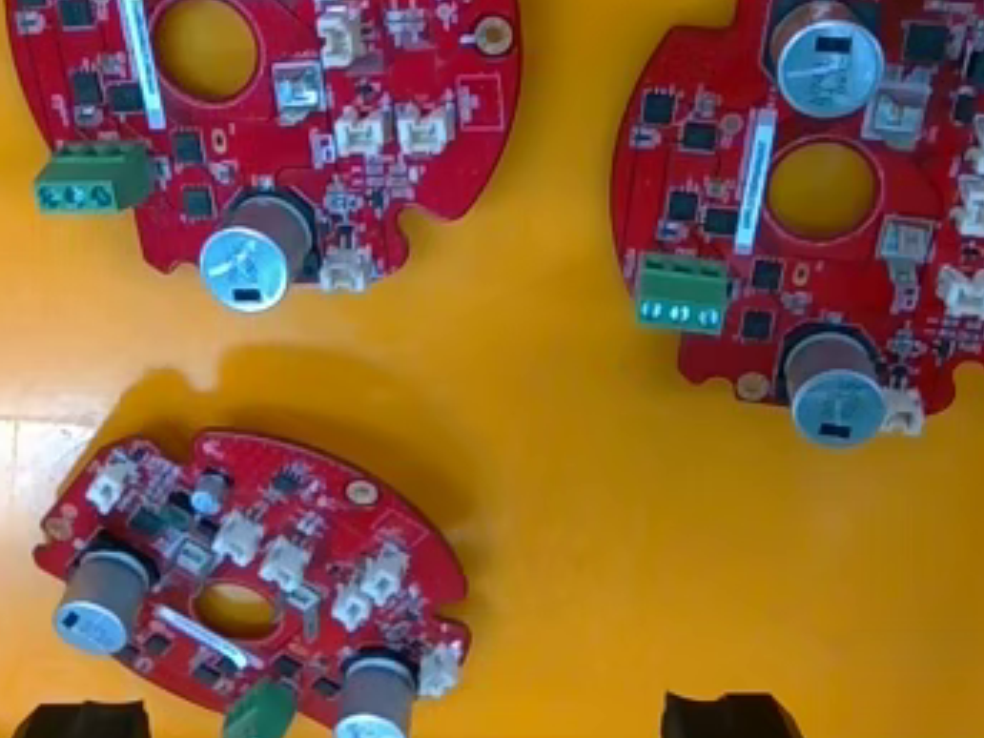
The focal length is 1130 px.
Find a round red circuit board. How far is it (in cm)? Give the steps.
Position in the image: (338, 564)
Edge pixels: (39, 547), (458, 601)
Apparent span = sqrt((458 - 39)**2 + (601 - 547)**2) = 422 px
Physical span ~ 9.3 cm
Distance from the camera = focal length * physical span / apparent span = 1130 * 9.3 / 422 = 24.9 cm
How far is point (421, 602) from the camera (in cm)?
23.7
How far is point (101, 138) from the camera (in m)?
0.205
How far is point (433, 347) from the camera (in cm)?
22.6
